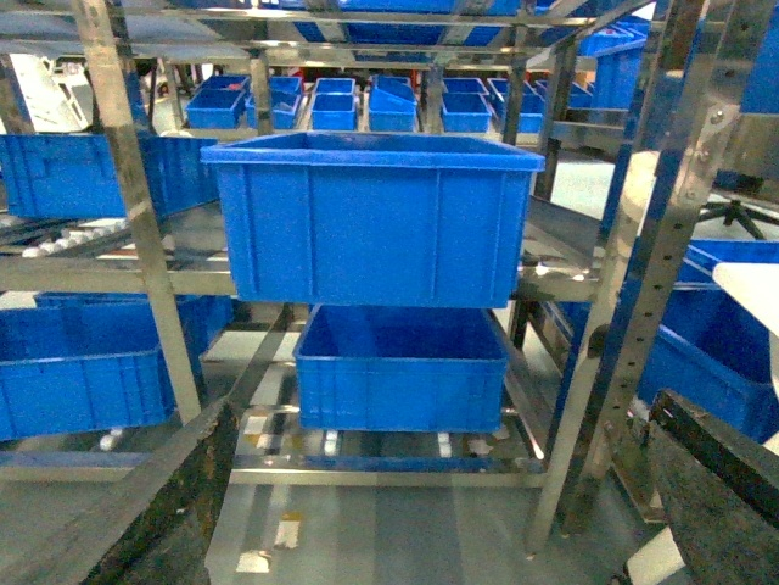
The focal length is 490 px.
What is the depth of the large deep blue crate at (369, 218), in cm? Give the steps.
Actual span ≈ 32.2 cm
Edge pixels: (224, 216), (522, 222)
Span in pixels = √((522 − 224)² + (222 − 216)²) = 298 px
Distance = focal length × actual span ÷ span in pixels = 490 × 32.2 ÷ 298 = 52.9 cm
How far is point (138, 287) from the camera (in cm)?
71.0
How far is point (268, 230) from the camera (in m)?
0.53
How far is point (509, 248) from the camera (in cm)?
54.3
